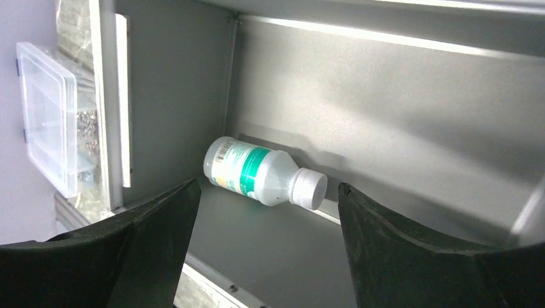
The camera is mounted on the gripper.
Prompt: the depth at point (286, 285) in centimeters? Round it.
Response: 17

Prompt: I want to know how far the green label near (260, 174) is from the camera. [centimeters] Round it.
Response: 21

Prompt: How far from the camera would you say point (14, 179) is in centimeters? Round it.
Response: 48

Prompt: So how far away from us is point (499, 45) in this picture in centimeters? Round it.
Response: 15

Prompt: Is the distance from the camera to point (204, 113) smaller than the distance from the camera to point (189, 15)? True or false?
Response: false

